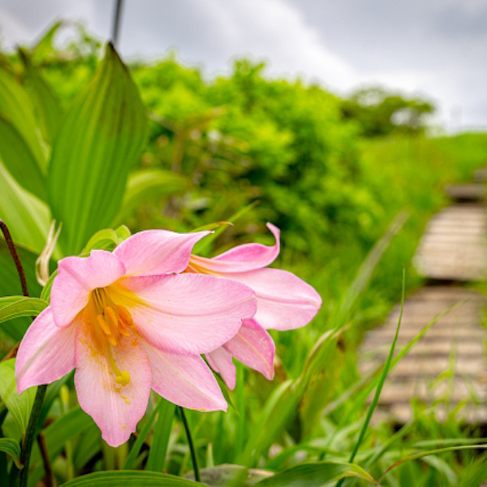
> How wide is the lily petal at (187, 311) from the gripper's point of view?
24 millimeters
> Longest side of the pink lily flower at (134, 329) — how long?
75 millimeters
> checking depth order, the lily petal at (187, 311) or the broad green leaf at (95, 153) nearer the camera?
the lily petal
